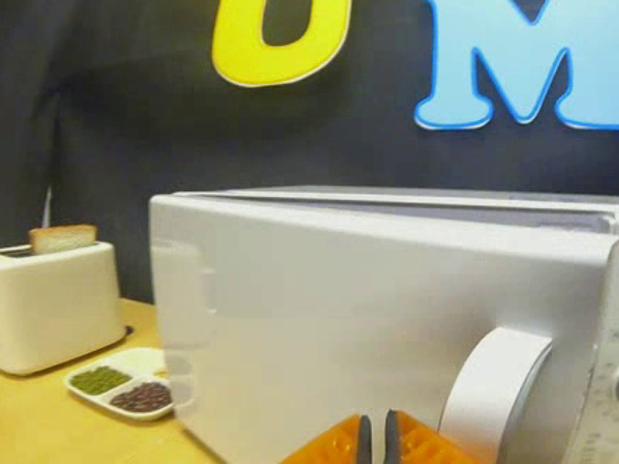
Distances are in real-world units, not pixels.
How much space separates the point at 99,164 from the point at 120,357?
1.696ft

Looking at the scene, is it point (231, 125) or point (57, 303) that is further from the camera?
point (231, 125)

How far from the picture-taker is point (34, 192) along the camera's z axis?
2.935 feet

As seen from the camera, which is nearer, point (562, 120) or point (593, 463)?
point (593, 463)

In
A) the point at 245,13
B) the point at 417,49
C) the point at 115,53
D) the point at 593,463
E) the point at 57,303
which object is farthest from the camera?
the point at 115,53

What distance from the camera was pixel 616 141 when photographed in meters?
0.488

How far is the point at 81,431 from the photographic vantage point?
1.216ft

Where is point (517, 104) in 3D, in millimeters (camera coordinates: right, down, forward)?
(271, -198, 542)

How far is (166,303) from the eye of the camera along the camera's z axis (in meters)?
0.331

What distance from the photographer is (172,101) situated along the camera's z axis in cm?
79.8

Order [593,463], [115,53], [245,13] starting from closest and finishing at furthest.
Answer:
1. [593,463]
2. [245,13]
3. [115,53]

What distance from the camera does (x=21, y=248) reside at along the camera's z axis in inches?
21.21

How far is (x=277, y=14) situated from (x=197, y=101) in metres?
0.222

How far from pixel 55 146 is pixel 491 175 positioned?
91.7 centimetres

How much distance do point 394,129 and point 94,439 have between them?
0.579 meters

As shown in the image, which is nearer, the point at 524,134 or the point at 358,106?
the point at 524,134

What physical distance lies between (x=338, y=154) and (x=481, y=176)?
0.214m

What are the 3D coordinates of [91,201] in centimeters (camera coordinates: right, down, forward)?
(-46.8, -7.2, 89.8)

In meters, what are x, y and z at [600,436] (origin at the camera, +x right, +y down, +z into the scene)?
(0.182, 0.155, 0.225)

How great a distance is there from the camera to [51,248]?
0.518 m

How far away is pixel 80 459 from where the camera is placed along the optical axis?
0.323 metres

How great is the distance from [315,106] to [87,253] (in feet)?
1.350

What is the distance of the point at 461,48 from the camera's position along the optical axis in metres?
0.570
